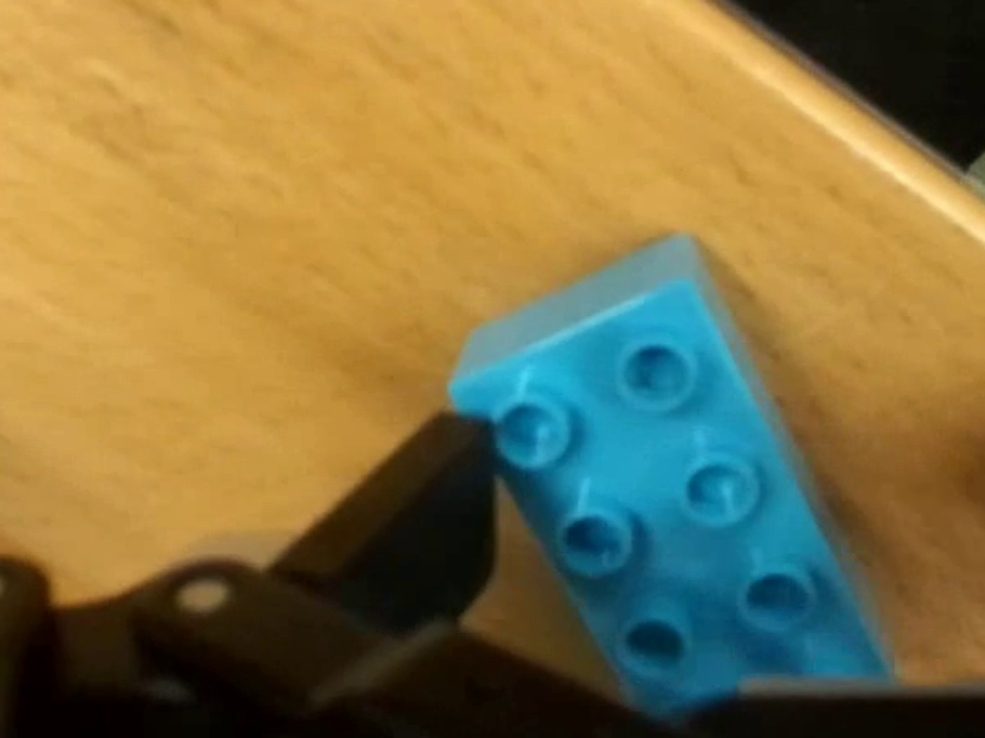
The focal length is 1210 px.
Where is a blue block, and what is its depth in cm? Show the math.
Location: (651, 460)
Edges: (553, 564), (792, 448)
Size in the image = √((792 - 553)² + (564 - 448)²) = 266 px
Physical size ≈ 3.2 cm
Distance from the camera = focal length · physical size / size in the image = 1210 · 3.2 / 266 = 14.6 cm
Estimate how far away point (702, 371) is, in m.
0.142
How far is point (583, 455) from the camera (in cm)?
14.6
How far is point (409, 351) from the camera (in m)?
0.159
